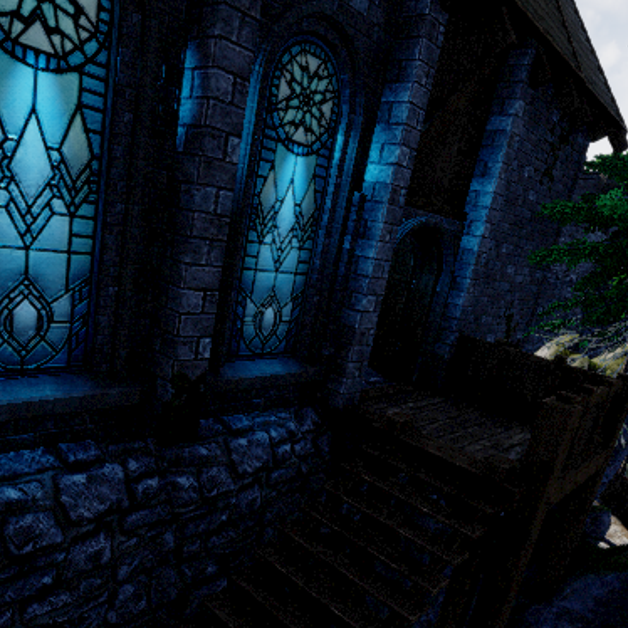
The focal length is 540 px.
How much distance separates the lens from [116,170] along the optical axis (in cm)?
487

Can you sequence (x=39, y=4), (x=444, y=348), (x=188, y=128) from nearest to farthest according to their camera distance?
(x=39, y=4)
(x=188, y=128)
(x=444, y=348)

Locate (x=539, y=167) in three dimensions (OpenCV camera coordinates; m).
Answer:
(4.59, -2.91, 11.75)

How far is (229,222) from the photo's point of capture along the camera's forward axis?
5956 millimetres

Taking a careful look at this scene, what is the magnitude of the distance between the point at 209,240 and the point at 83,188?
1189 mm

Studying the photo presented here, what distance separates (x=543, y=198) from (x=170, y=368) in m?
9.94

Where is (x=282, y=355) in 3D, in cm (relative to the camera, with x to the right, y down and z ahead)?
(-44, 60, 726)

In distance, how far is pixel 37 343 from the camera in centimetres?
471

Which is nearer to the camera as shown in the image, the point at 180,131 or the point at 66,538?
the point at 66,538

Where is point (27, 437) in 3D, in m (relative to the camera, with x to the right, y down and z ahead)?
(-2.66, 1.16, 4.74)

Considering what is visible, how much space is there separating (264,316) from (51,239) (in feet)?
9.24

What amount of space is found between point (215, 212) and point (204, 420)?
2.53 meters

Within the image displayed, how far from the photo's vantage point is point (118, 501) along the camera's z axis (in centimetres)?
496

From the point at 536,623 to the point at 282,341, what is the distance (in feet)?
21.7

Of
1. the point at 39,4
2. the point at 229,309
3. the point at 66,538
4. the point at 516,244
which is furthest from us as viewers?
the point at 516,244

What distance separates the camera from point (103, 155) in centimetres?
484

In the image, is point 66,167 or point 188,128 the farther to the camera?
point 188,128

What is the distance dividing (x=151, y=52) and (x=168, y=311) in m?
2.25

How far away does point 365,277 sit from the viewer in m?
7.50

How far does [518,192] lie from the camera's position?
37.1ft

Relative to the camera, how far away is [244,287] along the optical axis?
645cm

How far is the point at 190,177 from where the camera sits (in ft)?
16.8

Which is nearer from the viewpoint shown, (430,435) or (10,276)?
(10,276)
